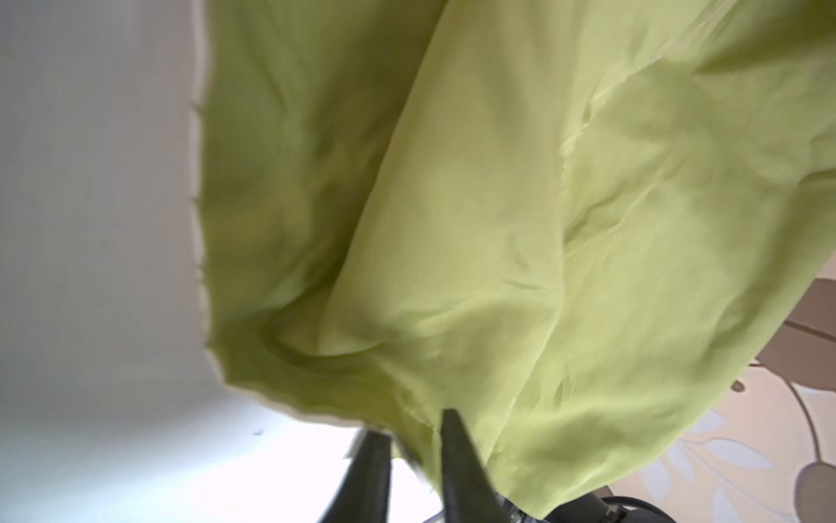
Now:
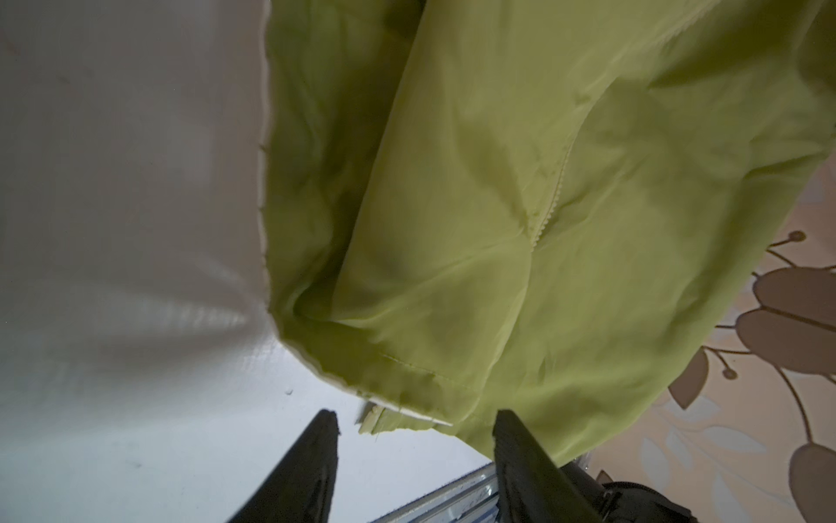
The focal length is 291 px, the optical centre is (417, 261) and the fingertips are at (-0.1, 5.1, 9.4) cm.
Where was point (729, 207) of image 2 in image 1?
[782, 216]
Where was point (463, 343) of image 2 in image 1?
[487, 379]
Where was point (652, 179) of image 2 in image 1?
[695, 180]
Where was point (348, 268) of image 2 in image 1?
[344, 293]
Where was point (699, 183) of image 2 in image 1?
[748, 187]
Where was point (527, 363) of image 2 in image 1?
[543, 385]
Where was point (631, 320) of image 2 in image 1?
[663, 341]
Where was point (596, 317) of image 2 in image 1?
[626, 338]
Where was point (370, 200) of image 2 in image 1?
[372, 219]
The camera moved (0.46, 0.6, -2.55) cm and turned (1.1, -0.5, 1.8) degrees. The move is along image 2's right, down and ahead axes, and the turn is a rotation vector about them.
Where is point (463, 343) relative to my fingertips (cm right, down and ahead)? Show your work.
Match in image 1: (487, 379)
Lens distortion: small
Corrected for the turn = (487, 379) rotated by (-1.1, 0.5, -1.8) degrees = (494, 383)
Disparity in y = 383 - 343 = 40 px
Pixels from centre = 383 - 261 = 122 px
Depth = (focal length × move down - pixels from centre × move ahead) / disparity = (291 × 0.6 - 122 × (-2.55)) / 40 = (174.6 - (-311.1)) / 40 = 485.7 / 40 = 12.1 cm
Right of the camera ≈ 2.0 cm
Down from the camera ≈ 3.2 cm
From the fingertips = (right, down, depth) - fingertips = (2.0, 3.2, 12.1) - (-0.1, 5.1, 9.4) = (2.1, -1.9, 2.7) cm
Between the fingers? no
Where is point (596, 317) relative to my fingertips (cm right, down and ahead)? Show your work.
Match in image 1: (626, 338)
Lens distortion: small
Corrected for the turn = (626, 338) rotated by (-1.1, 0.5, -1.8) degrees = (633, 338)
Disparity in x = 633 - 596 = 37 px
Pixels from centre = 633 - 417 = 216 px
Depth = (focal length × move right - pixels from centre × move ahead) / disparity = (291 × 0.46 - 216 × (-2.55)) / 37 = (133.86 - (-550.8)) / 37 = 684.66 / 37 = 18.5 cm
Right of the camera ≈ 11.4 cm
Down from the camera ≈ 3.3 cm
From the fingertips = (right, down, depth) - fingertips = (11.4, 3.3, 18.5) - (-0.1, 5.1, 9.4) = (11.5, -1.8, 9.1) cm
Between the fingers? no
